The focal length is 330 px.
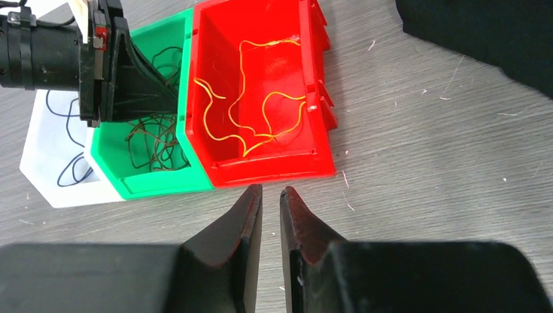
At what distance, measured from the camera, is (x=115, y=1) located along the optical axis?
0.286 meters

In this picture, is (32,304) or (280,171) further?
(280,171)

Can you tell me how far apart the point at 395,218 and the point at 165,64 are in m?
0.313

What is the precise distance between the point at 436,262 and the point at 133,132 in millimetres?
387

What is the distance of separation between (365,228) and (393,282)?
0.260 m

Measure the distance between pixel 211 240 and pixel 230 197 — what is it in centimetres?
26.0

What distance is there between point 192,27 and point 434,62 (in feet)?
0.752

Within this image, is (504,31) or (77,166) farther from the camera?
(77,166)

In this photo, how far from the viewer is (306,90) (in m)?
0.249

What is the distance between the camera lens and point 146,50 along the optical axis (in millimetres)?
378

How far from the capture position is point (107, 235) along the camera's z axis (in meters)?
0.400

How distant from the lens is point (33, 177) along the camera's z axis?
38.5 cm

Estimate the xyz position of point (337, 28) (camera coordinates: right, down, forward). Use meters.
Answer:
(0.065, -0.136, 0.344)

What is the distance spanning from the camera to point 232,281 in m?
0.060

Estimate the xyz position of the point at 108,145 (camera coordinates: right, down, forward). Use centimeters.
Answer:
(-17.8, -1.2, 34.3)

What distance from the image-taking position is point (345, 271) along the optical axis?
0.034m

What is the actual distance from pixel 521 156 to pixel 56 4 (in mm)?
766

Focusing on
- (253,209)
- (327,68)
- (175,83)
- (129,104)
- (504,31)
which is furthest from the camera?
(175,83)

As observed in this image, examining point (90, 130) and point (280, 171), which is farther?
point (90, 130)

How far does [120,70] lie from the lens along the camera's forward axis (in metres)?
0.276

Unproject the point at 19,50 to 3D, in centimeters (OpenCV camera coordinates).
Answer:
(-19.3, -8.0, 24.1)

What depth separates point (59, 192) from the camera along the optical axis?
15.53 inches

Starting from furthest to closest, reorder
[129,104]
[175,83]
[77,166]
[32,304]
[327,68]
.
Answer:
1. [77,166]
2. [175,83]
3. [327,68]
4. [129,104]
5. [32,304]
